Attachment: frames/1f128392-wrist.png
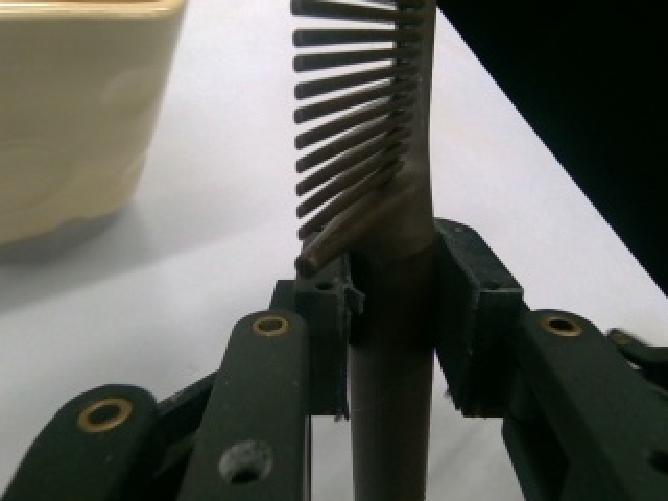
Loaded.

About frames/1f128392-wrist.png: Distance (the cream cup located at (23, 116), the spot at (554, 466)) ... 14.4 centimeters
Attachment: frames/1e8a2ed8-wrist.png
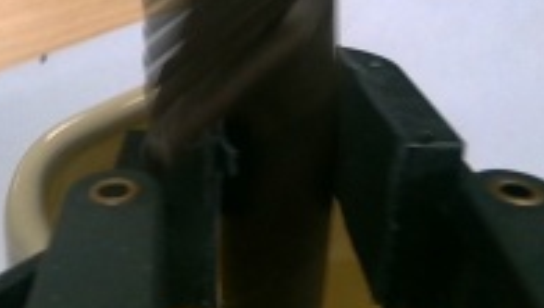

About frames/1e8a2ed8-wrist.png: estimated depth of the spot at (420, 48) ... 31.8 centimeters
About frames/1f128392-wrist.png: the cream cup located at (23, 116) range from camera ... 12.1 centimeters
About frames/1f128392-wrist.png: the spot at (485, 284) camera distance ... 7.8 centimeters
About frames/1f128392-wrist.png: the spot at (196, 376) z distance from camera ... 19.0 centimeters
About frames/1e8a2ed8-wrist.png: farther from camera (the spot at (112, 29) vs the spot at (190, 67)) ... the spot at (112, 29)
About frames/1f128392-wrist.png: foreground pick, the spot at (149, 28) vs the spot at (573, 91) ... the spot at (149, 28)
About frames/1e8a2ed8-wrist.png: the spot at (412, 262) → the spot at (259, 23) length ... 3.9 centimeters
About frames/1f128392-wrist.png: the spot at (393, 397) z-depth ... 9.9 centimeters
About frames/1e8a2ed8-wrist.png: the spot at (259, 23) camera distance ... 8.5 centimeters
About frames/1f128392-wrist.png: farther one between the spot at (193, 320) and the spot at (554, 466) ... the spot at (193, 320)
